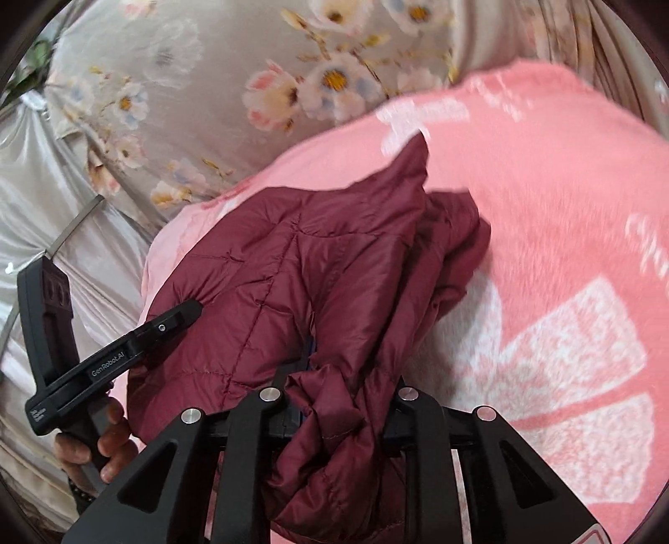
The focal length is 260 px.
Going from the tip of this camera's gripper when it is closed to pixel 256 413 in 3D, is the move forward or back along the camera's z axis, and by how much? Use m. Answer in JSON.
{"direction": "back", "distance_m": 0.064}

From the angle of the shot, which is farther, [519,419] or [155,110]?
[155,110]

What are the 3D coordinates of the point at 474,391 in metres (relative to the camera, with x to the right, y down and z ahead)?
(0.100, 0.080, 0.157)

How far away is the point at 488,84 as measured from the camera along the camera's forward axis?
0.418 metres

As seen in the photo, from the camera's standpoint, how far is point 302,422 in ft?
0.227

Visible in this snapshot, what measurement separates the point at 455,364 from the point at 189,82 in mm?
814

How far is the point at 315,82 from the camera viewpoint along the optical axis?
528 mm

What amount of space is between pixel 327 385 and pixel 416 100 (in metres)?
0.716

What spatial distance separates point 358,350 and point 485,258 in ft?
0.633

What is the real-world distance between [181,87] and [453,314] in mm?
803

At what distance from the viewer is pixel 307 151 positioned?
64.4 cm

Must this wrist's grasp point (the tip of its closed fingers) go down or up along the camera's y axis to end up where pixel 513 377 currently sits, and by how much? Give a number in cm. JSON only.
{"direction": "down", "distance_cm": 3.3}

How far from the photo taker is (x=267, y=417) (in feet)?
0.224

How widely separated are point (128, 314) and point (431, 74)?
123.6 cm

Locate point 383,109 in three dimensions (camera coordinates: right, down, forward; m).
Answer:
(0.129, -0.466, 0.587)

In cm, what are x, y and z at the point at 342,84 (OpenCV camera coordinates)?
(1.6, -51.4, 53.7)

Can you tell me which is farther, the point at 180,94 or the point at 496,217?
the point at 180,94

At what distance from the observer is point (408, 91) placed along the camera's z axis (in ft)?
1.813

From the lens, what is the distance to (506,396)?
140 mm

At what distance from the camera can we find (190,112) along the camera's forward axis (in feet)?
1.754

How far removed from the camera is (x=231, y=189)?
0.818 m

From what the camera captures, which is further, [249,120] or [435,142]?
[249,120]

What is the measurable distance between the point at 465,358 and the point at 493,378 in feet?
0.095

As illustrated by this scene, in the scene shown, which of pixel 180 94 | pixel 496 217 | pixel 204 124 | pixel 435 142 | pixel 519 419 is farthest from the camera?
pixel 204 124

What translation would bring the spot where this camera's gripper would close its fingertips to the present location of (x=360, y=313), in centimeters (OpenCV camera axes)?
(0.7, -2.6, -4.3)

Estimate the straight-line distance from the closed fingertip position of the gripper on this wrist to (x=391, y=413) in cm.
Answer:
6.0

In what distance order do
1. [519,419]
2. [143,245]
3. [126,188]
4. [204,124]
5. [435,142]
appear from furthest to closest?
[143,245] → [126,188] → [204,124] → [435,142] → [519,419]
